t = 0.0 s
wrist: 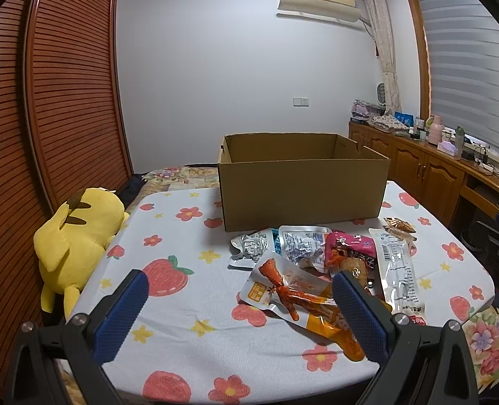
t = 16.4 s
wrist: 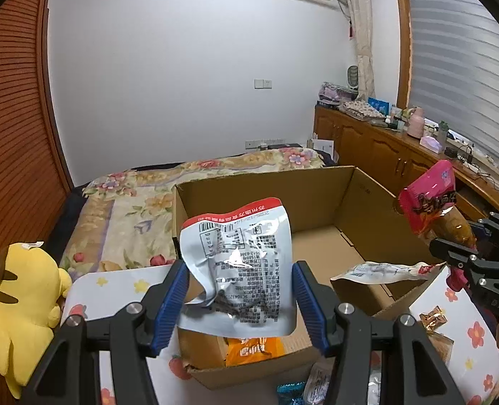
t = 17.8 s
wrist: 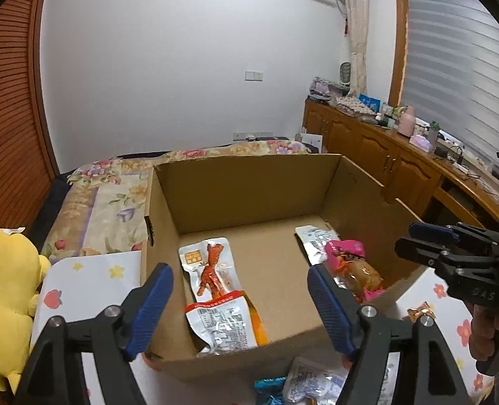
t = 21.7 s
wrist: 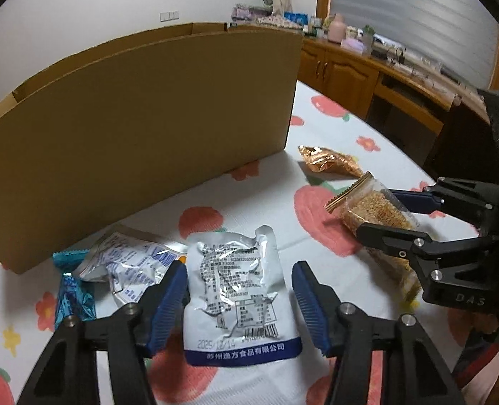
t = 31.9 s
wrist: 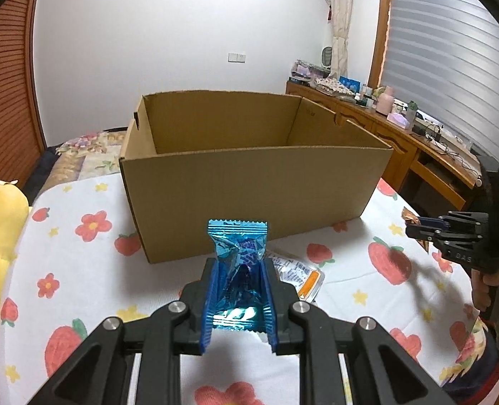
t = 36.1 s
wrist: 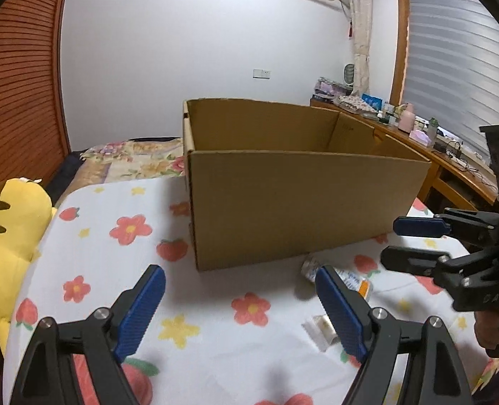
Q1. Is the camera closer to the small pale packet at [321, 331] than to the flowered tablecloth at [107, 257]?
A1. yes

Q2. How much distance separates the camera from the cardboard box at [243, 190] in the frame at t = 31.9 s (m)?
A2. 0.185 m

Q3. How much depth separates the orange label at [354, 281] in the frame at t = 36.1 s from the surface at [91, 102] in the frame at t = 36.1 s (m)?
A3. 1.253 m

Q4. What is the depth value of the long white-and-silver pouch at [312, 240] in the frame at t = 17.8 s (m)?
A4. 0.328 m

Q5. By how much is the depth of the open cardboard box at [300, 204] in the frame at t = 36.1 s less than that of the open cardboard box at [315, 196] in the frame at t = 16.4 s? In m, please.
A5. 0.181 m

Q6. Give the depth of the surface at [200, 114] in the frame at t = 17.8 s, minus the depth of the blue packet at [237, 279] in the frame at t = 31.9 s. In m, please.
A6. 1.720 m

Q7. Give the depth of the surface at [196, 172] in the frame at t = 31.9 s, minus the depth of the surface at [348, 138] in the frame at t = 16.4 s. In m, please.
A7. -1.565 m

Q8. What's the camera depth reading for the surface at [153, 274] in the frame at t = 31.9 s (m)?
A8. 0.197 m

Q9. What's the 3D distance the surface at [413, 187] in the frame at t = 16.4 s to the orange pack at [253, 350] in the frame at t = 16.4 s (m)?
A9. 0.228 m

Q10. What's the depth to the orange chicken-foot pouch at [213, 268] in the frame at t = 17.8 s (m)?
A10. 0.271 m

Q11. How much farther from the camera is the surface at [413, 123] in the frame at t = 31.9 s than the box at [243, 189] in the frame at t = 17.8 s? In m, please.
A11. 0.925 m

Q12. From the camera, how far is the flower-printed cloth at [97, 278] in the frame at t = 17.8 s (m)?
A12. 0.244 m

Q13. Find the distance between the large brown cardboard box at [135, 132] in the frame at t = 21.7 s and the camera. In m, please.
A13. 0.117 m

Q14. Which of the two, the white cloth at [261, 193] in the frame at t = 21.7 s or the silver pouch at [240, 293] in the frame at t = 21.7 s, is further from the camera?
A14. the white cloth

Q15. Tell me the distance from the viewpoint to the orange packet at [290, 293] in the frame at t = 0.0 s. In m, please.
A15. 0.222 m

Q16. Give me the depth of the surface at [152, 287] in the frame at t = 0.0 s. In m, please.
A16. 0.258 m

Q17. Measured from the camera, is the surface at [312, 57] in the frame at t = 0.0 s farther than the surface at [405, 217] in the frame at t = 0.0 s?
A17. yes

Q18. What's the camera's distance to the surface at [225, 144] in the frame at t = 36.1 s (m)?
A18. 0.372 m

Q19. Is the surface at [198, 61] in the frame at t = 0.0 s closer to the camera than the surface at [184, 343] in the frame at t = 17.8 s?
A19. no

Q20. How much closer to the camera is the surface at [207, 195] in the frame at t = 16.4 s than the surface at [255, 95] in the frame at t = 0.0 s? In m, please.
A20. 1.700 m

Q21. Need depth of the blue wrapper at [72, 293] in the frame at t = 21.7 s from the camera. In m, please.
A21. 0.101 m

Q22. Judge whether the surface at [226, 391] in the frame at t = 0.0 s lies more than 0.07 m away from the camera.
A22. yes

